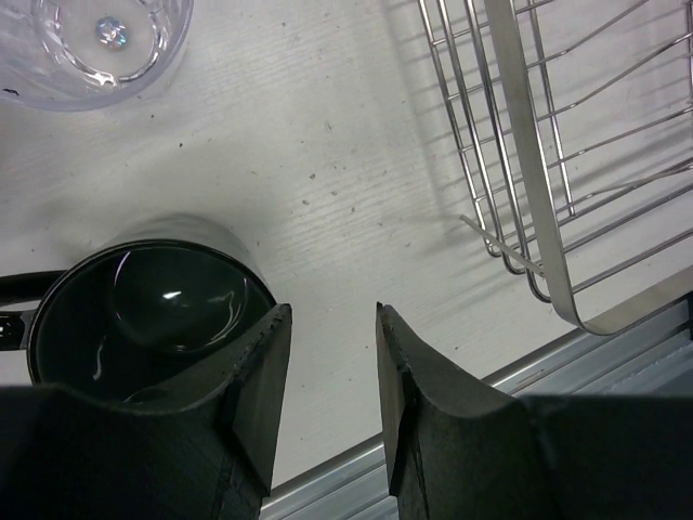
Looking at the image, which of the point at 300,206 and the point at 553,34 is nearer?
the point at 300,206

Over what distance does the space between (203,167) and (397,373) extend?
18.2 centimetres

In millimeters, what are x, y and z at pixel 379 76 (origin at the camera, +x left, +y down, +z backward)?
(-15, -109, -244)

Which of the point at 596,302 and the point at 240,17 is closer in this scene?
the point at 240,17

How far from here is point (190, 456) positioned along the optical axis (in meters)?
0.06

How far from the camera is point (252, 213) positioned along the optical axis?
0.797ft

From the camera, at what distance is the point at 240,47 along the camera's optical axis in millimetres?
219

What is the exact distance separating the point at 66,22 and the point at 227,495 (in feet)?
0.74

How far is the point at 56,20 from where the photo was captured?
0.19 meters

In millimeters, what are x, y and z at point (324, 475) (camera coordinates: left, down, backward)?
(21, 152, -302)

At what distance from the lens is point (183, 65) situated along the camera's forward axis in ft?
0.70

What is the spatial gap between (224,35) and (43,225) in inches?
5.31

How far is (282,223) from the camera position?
24.9 cm

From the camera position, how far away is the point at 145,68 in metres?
0.21

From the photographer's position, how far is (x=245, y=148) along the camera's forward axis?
233 millimetres

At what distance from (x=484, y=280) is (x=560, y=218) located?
0.244 ft

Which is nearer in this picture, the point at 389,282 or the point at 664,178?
the point at 389,282

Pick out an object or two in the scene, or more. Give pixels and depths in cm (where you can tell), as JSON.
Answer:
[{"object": "clear tumbler", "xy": [92, 44]}, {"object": "dark mug", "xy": [153, 309], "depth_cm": 23.7}]
